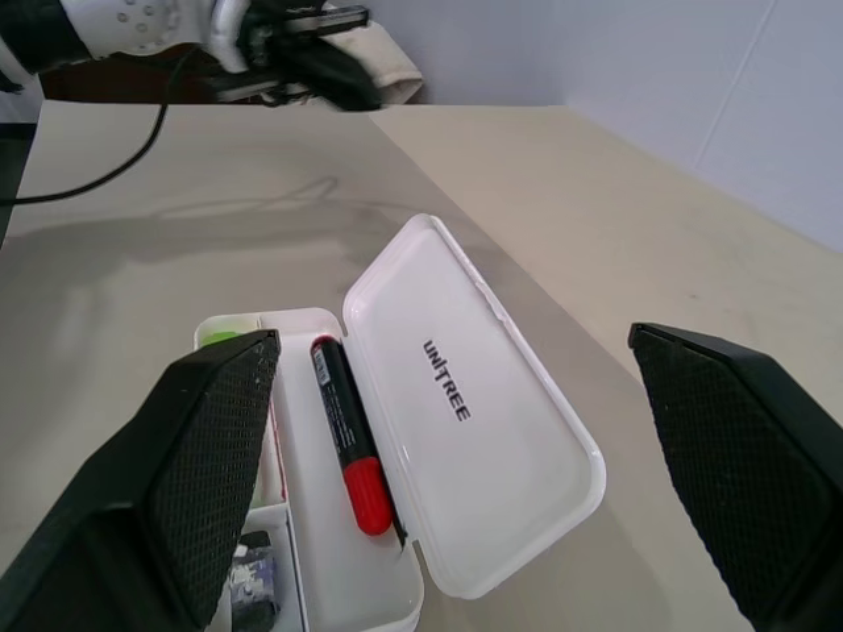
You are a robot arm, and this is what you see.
i wonder if the red marker @ x=340, y=398 is wider than 30 millimetres
Answer yes or no. No.
